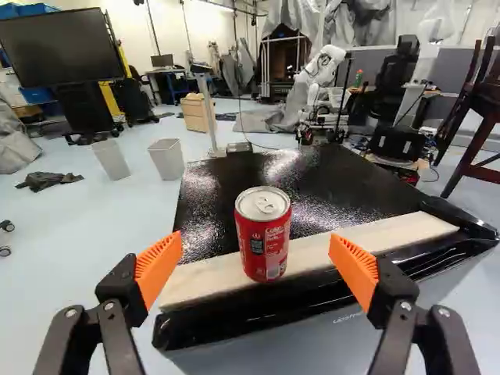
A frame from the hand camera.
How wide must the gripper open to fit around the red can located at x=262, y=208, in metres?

0.051 m

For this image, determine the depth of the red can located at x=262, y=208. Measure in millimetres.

177 mm

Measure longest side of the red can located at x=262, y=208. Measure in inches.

4.4 in

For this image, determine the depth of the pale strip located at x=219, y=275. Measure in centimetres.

24.4 cm

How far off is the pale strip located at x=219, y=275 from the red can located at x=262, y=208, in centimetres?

12.6 cm

